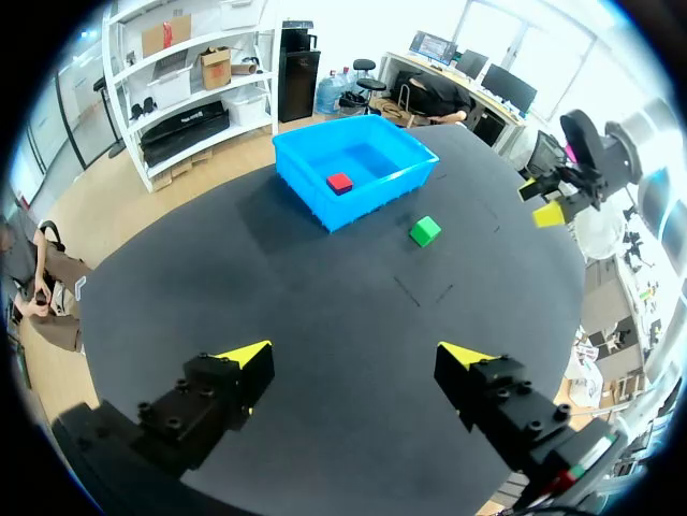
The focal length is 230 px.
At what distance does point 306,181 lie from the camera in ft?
0.908

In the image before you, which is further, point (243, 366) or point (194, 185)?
point (194, 185)

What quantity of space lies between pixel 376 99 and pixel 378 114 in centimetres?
52.4

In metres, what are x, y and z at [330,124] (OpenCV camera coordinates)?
(-0.041, -0.236, 0.332)

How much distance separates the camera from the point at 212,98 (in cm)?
118.0

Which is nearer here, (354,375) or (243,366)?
(243,366)

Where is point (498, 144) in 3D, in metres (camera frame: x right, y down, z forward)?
(1.568, -1.283, 1.832)

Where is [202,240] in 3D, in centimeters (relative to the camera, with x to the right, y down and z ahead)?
(-21.4, -3.2, 26.6)

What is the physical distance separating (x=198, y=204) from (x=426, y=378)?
414 millimetres

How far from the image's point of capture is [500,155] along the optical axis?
6.656ft

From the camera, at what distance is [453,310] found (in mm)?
286

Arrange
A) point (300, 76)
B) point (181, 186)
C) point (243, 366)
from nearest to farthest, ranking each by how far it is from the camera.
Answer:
1. point (243, 366)
2. point (181, 186)
3. point (300, 76)

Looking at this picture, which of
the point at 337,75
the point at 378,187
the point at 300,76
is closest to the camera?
the point at 378,187

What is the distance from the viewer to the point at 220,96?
1.186 meters

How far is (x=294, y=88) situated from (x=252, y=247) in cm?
186.8

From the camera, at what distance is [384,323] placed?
0.853ft

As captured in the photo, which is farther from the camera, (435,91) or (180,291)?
(435,91)

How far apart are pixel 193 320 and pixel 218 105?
6.044 feet

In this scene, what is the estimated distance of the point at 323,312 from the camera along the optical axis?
0.253m

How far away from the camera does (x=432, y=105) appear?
1516 millimetres

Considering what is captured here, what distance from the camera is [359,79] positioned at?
1.757m

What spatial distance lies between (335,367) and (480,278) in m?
0.258

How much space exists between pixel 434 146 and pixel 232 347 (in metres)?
0.596
